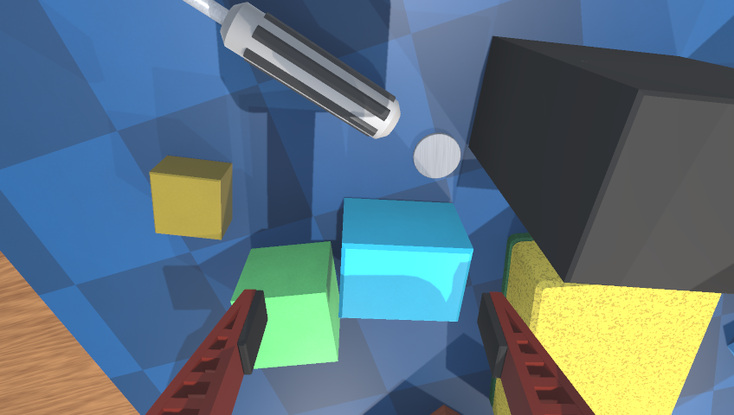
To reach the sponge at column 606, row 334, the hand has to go right.
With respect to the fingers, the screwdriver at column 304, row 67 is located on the left.
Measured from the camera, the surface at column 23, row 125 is 16.5 cm away.
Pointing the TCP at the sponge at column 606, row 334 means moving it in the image down.
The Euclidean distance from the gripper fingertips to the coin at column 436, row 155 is 7.0 cm.
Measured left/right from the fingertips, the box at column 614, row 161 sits 4.5 cm to the right.
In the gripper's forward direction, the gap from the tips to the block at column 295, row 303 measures 2.2 cm.
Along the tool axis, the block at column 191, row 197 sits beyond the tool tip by 4.0 cm.
